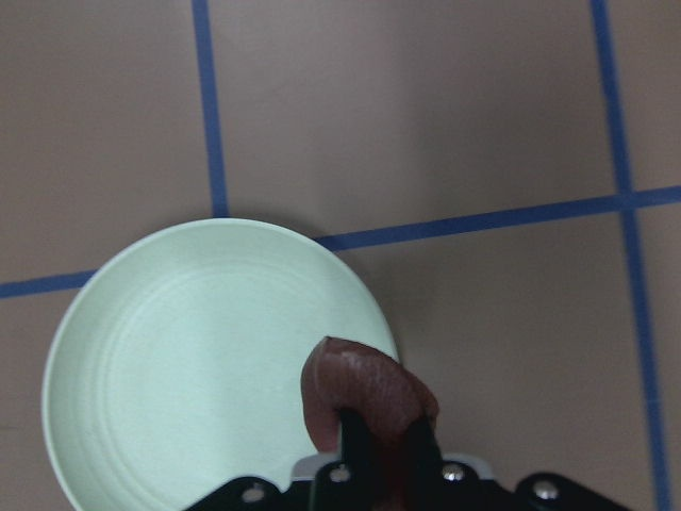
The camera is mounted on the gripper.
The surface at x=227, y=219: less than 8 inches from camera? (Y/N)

N.

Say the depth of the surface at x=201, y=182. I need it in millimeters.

Measured from the camera, the surface at x=201, y=182 is 318 millimeters away.

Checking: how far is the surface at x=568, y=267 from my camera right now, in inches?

From where the picture was taken, the surface at x=568, y=267 is about 12.1 inches away.

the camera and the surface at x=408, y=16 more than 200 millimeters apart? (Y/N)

Y.

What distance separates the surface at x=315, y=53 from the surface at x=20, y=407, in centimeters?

The segment joining the surface at x=315, y=53 and the surface at x=20, y=407 has a length of 29.7 centimeters.

